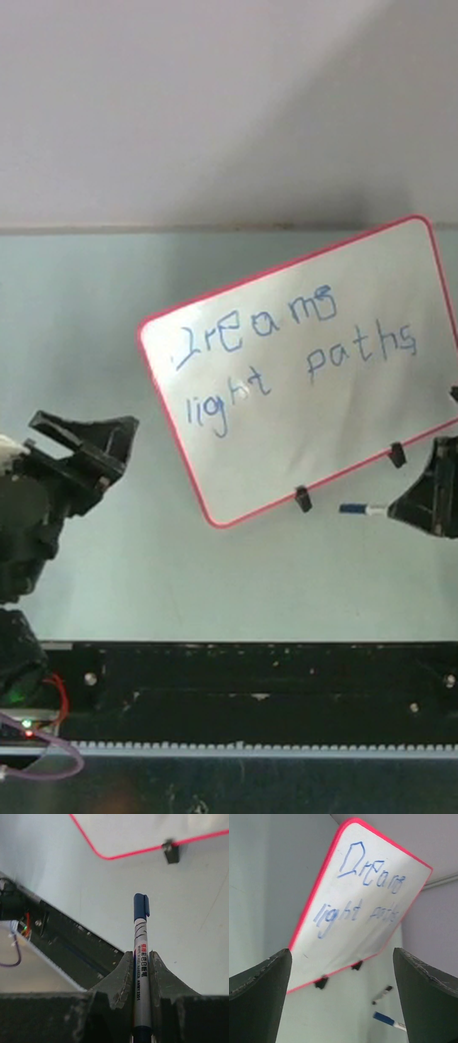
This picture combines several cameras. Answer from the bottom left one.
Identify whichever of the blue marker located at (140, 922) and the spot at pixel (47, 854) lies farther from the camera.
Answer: spot at pixel (47, 854)
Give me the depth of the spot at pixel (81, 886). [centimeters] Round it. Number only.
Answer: 44
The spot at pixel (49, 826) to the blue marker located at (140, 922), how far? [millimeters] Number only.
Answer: 417
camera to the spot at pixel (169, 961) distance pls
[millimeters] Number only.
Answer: 326
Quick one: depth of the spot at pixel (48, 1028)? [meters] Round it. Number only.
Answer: 0.03
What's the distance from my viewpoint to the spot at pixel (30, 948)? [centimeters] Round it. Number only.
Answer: 58
